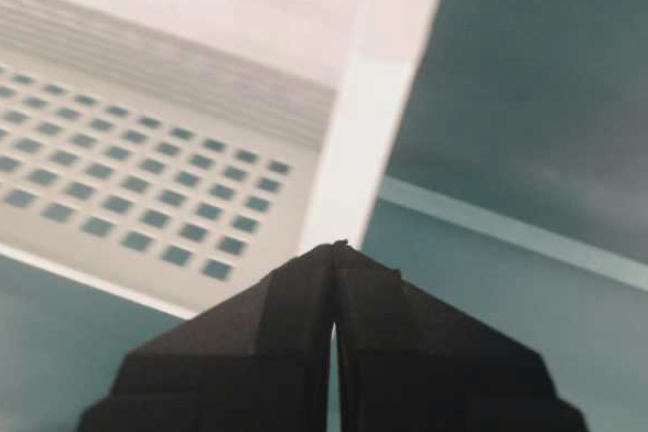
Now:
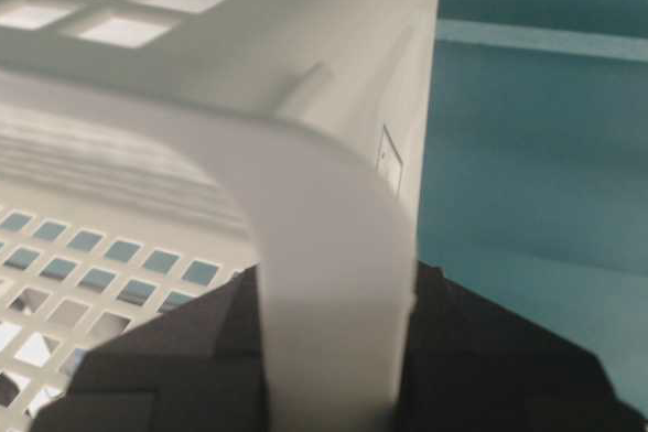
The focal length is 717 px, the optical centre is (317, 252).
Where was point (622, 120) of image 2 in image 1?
[415, 284]
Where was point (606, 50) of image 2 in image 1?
[409, 208]
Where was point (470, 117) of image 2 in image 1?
hidden
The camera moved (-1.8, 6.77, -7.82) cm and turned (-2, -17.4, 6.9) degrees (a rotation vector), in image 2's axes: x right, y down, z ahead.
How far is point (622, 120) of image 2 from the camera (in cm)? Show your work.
Same point in image 1: (415, 284)
Lens distortion: small
With the camera's turn undone = (415, 284) rotated by (2, 17.4, -6.9) degrees = (655, 233)
Shift in y = 233 - 120 = 113 px
Pixels from centre = 233 - 252 = -19 px
Depth = (focal length × move down - pixels from centre × move ahead) / shift = (717 × 6.77 - (-19) × (-7.82)) / 113 = (4854.09 - 148.58) / 113 = 4705.51 / 113 = 41.6 cm
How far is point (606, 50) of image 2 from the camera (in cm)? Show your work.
Same point in image 1: (409, 208)
Lens distortion: small
With the camera's turn undone = (409, 208) rotated by (2, 17.4, -6.9) degrees = (639, 152)
Shift in y = 152 - 50 = 102 px
Pixels from centre = 152 - 252 = -100 px
Depth = (focal length × move down - pixels from centre × move ahead) / shift = (717 × 6.77 - (-100) × (-7.82)) / 102 = (4854.09 - 782) / 102 = 4072.09 / 102 = 39.9 cm
